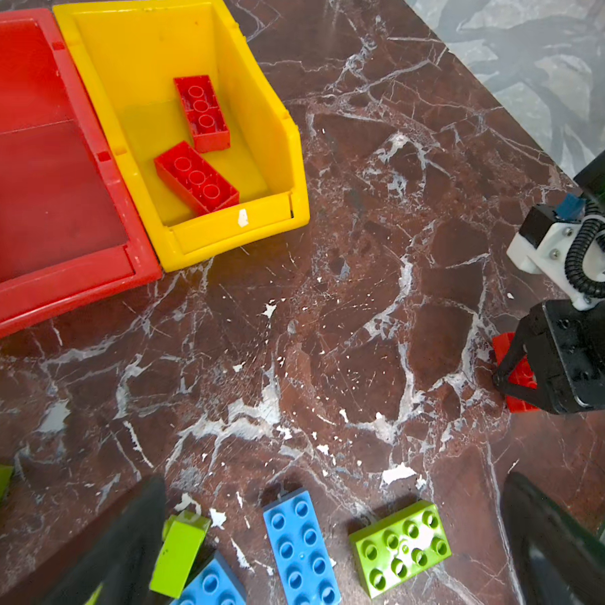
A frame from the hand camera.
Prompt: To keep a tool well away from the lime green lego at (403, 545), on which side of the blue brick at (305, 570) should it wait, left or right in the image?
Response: left

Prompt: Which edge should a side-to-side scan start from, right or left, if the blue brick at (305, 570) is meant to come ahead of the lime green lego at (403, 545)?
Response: left

